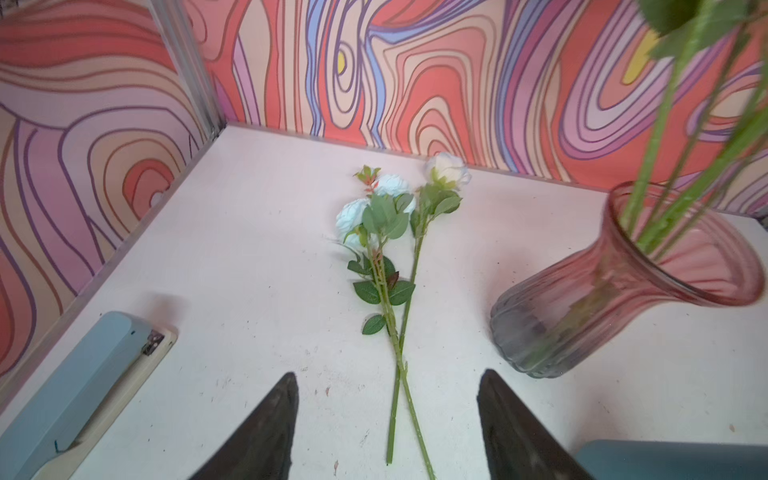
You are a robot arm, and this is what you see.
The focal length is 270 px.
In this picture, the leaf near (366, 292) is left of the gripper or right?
left
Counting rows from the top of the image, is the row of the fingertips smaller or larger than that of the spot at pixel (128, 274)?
larger
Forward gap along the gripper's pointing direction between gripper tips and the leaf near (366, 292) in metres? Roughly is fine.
0.22 metres
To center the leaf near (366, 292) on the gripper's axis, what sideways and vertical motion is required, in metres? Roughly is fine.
left by 0.02 metres; down by 0.13 metres
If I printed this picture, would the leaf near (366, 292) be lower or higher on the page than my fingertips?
higher
